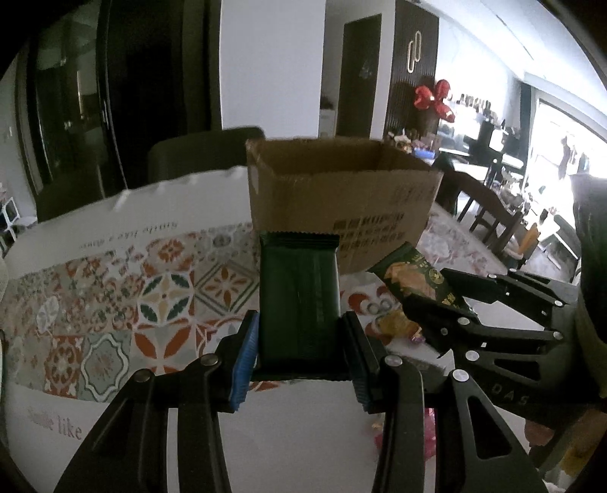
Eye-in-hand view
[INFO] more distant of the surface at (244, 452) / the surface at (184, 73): The surface at (184, 73).
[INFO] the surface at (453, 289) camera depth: 149 millimeters.
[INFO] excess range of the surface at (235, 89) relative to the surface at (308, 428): 833 millimeters.
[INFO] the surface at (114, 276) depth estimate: 293 millimeters.
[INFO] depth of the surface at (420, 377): 64 millimeters.
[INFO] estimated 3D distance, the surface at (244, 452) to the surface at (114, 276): 327 millimeters.
